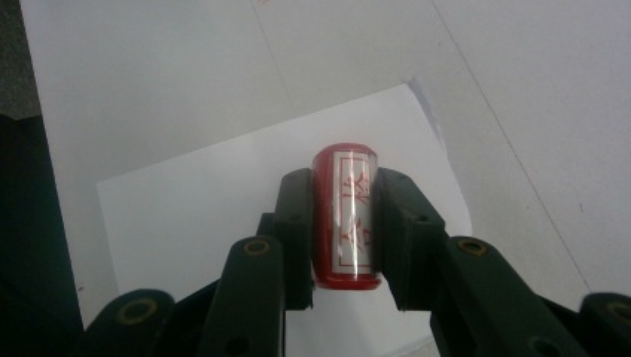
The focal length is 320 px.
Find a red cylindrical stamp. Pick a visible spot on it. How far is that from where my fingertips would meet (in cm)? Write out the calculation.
Where the fingertips would meet: pixel (340, 197), depth ≈ 11.2 cm
Red cylindrical stamp: pixel (344, 162), depth ≈ 9.5 cm
Forward = object depth - fingertip depth = 9.5 - 11.2 = -1.7 cm
Right of the fingertips ≈ 0.0 cm
Down from the fingertips ≈ -1.1 cm
Total distance = √(forward² + right² + down²) = √((-1.7)² + 0.0² + (-1.1)²) = 2.0 cm
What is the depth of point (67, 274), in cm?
18.1
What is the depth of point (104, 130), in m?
0.144
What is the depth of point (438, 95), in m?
0.159
